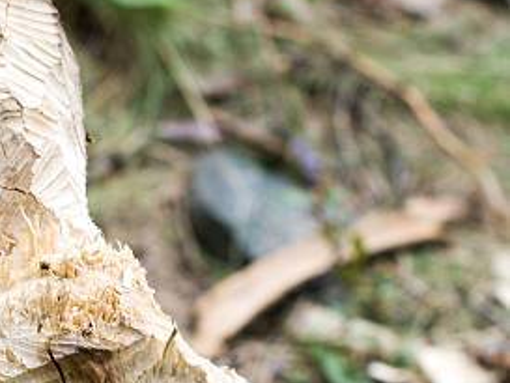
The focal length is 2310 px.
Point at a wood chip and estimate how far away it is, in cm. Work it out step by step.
Location: (314, 264)
Endpoints: (197, 324), (458, 198)
Apparent span = √((458 − 197)² + (324 − 198)²) = 290 px
True span ≈ 21.6 cm
Distance = focal length × true span ÷ apparent span = 2310 × 21.6 ÷ 290 = 172.1 cm
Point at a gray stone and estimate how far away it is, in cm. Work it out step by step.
Location: (245, 208)
Endpoints: (191, 184), (311, 234)
Apparent span = √((311 − 191)² + (234 − 184)²) = 130 px
True span ≈ 10.0 cm
Distance = focal length × true span ÷ apparent span = 2310 × 10.0 ÷ 130 = 177.7 cm
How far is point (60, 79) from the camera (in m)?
0.913
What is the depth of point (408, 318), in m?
1.705
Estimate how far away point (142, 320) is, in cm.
82.2
